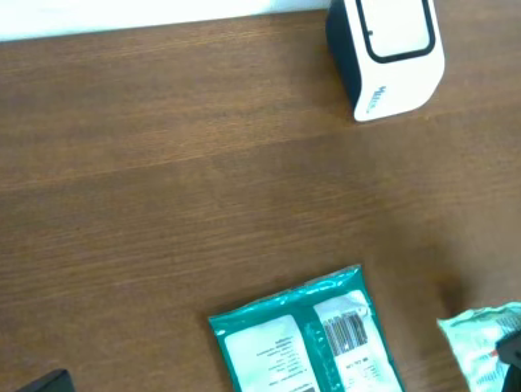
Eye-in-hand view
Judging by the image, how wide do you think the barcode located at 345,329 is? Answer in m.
It measures about 0.033 m.
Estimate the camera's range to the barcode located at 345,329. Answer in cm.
36.8 cm, roughly.
